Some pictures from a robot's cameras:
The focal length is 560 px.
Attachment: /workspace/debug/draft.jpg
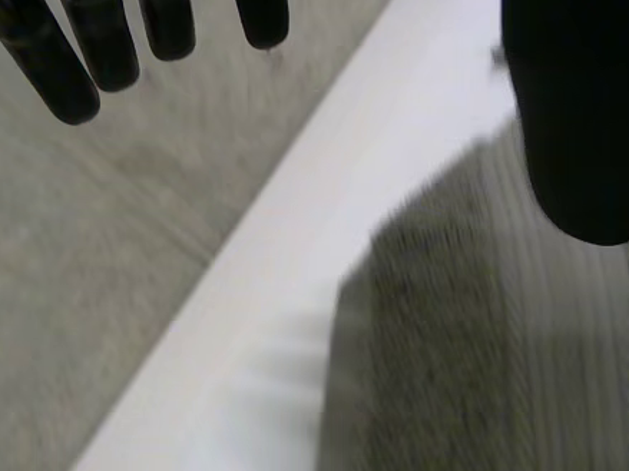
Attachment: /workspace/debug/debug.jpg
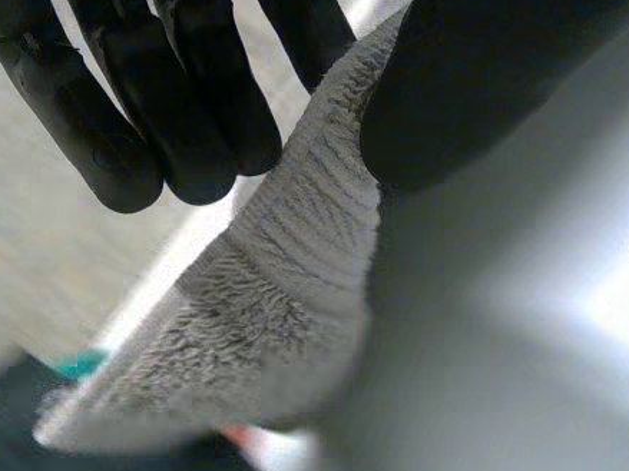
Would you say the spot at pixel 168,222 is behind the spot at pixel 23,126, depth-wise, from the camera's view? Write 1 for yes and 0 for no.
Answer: 1
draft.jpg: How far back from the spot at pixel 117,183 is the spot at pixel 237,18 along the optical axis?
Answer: 8.9 centimetres
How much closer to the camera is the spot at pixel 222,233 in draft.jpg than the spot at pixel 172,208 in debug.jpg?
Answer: 8.2 centimetres
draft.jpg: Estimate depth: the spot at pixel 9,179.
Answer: 42.6 centimetres
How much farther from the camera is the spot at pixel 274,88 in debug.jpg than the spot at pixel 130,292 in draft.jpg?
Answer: 17.6 centimetres
